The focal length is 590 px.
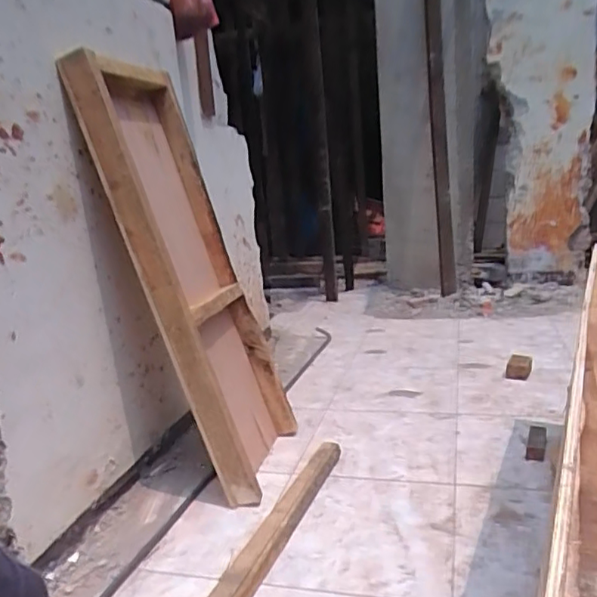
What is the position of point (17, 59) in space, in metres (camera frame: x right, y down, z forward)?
(-0.549, -0.466, 1.146)

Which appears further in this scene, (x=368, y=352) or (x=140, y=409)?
(x=368, y=352)

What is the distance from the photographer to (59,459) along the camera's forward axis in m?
1.20

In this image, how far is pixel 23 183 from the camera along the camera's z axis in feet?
3.73

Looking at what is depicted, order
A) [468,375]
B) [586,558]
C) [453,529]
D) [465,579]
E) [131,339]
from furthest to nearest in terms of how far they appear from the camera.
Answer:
[468,375], [131,339], [453,529], [465,579], [586,558]

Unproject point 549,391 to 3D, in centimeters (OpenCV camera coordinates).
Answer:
(82.8, 30.6, 194.2)

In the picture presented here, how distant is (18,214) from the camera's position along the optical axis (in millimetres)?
1124

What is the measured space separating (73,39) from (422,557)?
1.29 metres

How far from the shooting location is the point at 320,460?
1.50m

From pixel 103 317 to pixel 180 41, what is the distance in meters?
1.13

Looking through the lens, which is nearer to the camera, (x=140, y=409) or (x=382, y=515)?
(x=382, y=515)

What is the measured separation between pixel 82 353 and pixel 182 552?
0.47 metres

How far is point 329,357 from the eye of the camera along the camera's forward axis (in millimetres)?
2487

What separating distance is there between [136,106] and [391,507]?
116.7cm

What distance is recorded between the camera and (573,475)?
57.0 cm

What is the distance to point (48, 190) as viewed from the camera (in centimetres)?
122.4

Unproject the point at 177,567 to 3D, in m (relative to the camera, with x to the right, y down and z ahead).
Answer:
(-0.240, 0.536, 1.173)

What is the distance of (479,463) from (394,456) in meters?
0.22

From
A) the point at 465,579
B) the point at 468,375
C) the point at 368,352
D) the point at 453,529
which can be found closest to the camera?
the point at 465,579

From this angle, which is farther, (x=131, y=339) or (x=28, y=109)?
(x=131, y=339)

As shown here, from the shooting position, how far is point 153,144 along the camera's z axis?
1.58 metres

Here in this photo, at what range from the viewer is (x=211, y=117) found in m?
2.27

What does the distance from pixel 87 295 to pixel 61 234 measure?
0.16 meters
